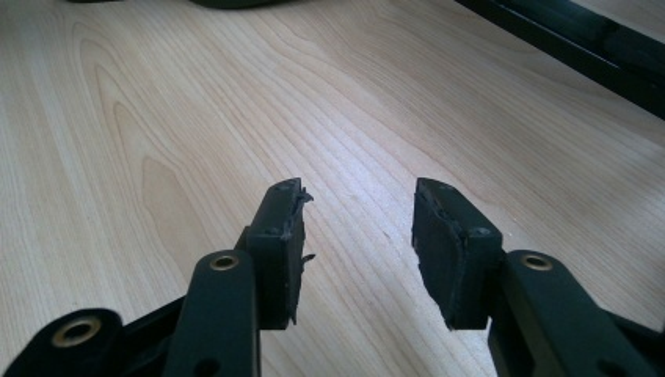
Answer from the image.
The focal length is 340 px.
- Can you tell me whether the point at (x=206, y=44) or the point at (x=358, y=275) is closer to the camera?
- the point at (x=358, y=275)
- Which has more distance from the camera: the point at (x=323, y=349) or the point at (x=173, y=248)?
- the point at (x=173, y=248)
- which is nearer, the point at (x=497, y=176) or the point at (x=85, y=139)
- the point at (x=497, y=176)
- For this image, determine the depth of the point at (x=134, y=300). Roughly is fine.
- 0.17 m
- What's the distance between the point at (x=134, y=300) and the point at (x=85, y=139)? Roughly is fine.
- 0.12 m
